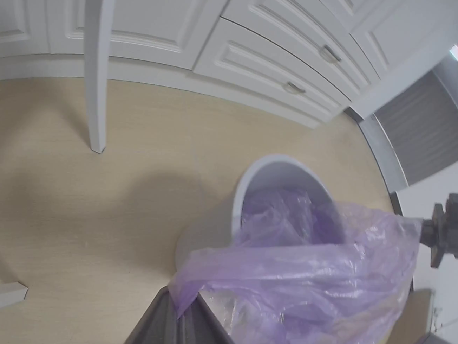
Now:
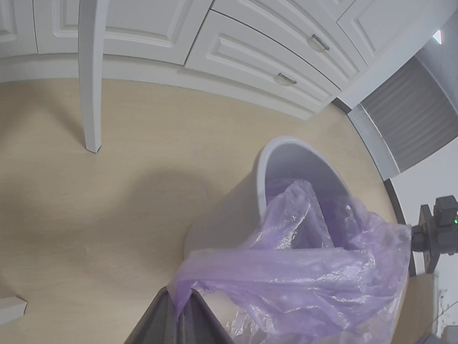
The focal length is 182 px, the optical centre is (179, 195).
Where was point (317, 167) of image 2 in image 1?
[308, 184]
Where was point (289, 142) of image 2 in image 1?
[279, 160]
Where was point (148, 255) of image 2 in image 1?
[142, 253]
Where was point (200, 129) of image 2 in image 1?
[203, 134]
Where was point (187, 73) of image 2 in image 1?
[196, 77]
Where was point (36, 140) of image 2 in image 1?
[45, 137]
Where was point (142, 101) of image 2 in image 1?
[149, 104]
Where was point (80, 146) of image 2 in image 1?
[85, 146]
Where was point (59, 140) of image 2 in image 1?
[67, 139]
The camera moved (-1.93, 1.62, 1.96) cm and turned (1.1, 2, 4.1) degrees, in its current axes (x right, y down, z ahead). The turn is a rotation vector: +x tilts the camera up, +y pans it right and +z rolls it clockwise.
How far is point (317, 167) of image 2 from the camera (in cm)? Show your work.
In image 1: (308, 184)
Lens distortion: too large to triangulate
Estimated depth ≈ 23.3 cm
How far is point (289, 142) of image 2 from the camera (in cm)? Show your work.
In image 1: (279, 160)
Lens distortion: too large to triangulate
Estimated depth ≈ 19.9 cm
